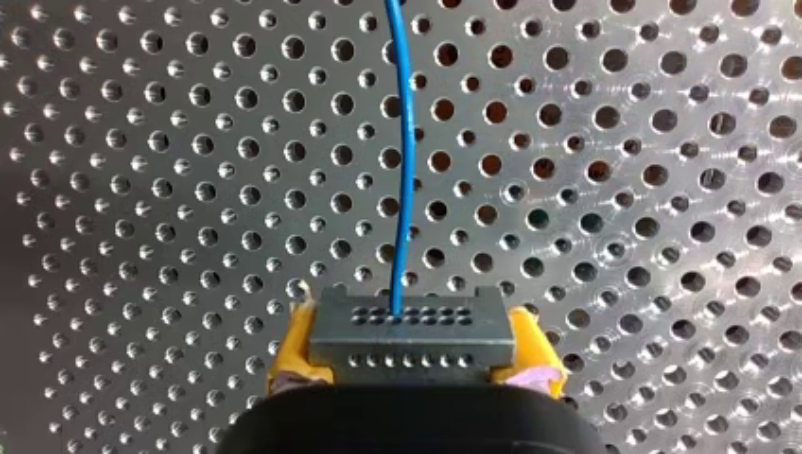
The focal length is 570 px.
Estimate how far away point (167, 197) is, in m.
0.250
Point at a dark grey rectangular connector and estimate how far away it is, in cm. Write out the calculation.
Location: (441, 345)
Edge pixels: (311, 335), (513, 335)
Size in the image = 513 - 311 = 202 px
Real size ≈ 4.3 cm
Distance = focal length * real size / size in the image = 570 * 4.3 / 202 = 12.1 cm
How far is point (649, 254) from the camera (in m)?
0.222
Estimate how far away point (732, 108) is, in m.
0.204
